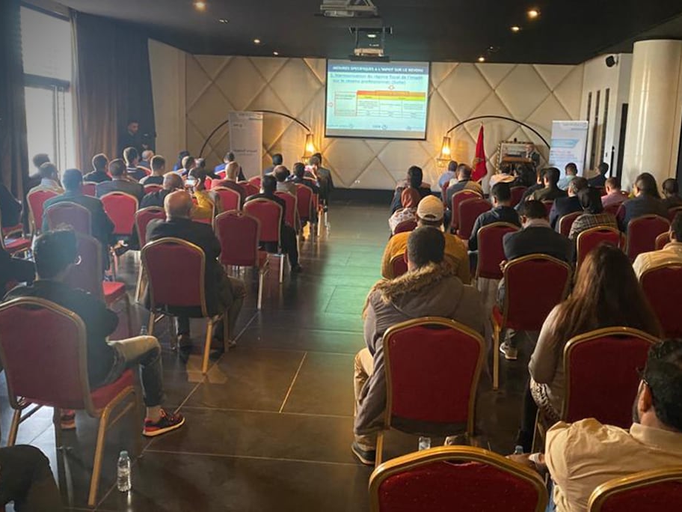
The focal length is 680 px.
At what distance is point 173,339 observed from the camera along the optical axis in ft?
17.7

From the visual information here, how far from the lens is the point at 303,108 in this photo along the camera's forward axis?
55.5ft

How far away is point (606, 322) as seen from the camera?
288cm

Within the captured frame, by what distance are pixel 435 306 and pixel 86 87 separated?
1012 cm

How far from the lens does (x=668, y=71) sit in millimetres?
10579

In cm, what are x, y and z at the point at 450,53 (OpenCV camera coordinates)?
(237, -438, 1470)

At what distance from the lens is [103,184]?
795 cm

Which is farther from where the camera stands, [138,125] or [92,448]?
[138,125]

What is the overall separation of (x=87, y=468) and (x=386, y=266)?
2273 mm

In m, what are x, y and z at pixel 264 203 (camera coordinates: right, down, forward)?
(-0.81, -0.56, 7.22)

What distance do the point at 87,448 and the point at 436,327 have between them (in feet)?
6.69

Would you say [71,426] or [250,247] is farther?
[250,247]

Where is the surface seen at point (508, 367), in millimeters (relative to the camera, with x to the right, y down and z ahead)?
(1222, 808, 4940)

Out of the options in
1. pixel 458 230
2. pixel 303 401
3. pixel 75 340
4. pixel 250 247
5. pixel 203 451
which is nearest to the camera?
pixel 75 340

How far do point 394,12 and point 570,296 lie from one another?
25.3 ft

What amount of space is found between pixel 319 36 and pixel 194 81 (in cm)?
553

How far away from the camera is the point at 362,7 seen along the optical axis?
7.80 m

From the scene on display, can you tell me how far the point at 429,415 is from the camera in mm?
3022

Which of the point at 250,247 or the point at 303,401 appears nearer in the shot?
the point at 303,401

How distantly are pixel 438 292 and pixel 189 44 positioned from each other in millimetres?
13320

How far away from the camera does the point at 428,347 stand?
2875 millimetres

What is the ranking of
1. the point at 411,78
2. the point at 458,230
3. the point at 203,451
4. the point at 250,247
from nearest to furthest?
the point at 203,451
the point at 250,247
the point at 458,230
the point at 411,78

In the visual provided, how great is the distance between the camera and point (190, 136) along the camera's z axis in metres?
17.3
